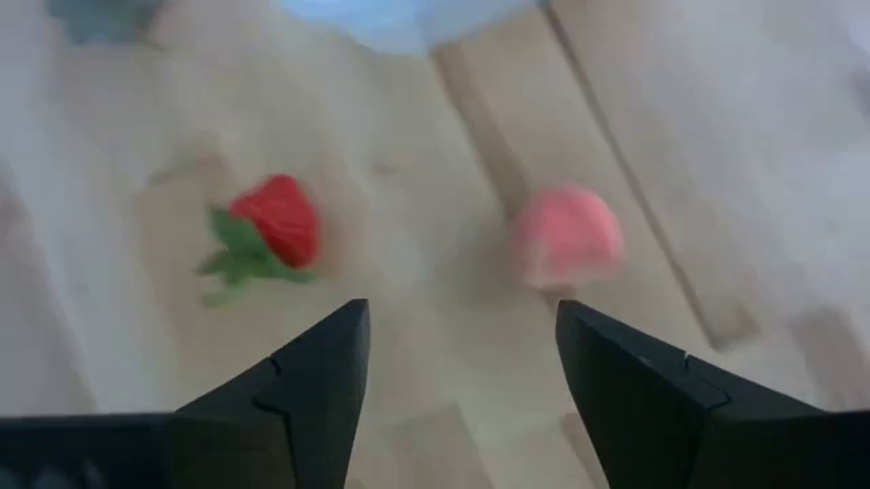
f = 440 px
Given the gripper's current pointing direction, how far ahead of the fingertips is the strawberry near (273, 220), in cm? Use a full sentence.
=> Measured along the approach axis, the fingertips are short of the strawberry near (273, 220) by 4.1 centimeters.
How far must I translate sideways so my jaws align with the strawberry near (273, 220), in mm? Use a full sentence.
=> Taken left-right from the claw, the strawberry near (273, 220) is located 62 millimeters to the left.
